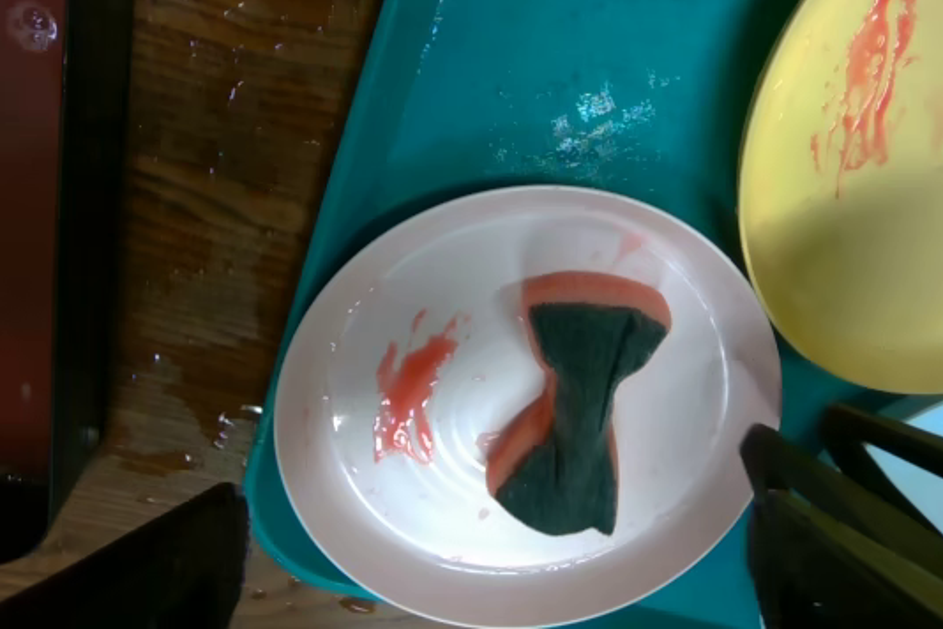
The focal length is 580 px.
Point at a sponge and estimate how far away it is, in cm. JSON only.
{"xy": [599, 318], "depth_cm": 18.4}
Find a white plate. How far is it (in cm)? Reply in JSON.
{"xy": [403, 520], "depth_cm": 24.1}
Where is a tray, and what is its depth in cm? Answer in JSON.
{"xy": [576, 89], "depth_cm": 18.9}
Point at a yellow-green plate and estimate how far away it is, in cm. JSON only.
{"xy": [901, 179], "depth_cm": 20.6}
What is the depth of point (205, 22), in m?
0.174
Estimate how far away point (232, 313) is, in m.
0.207
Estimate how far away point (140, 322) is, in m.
0.205
